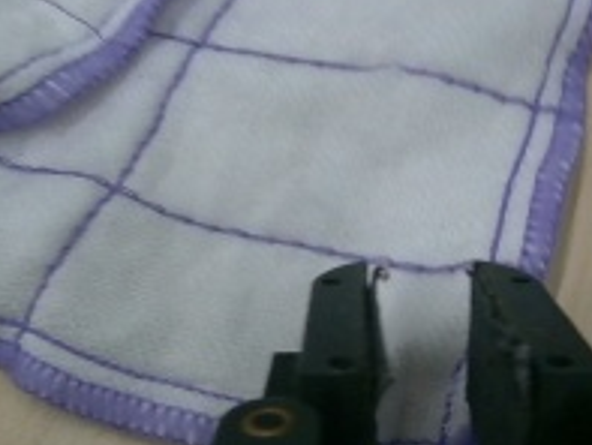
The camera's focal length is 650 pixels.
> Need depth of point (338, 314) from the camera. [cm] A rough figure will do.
Approximately 8 centimeters.
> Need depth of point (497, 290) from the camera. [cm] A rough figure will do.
Approximately 9 centimeters.
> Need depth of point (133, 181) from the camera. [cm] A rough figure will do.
Approximately 15 centimeters.
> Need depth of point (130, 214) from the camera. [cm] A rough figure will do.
Approximately 15 centimeters.
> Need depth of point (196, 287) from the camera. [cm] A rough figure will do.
Approximately 14 centimeters.
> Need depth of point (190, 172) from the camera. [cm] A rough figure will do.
Approximately 15 centimeters.
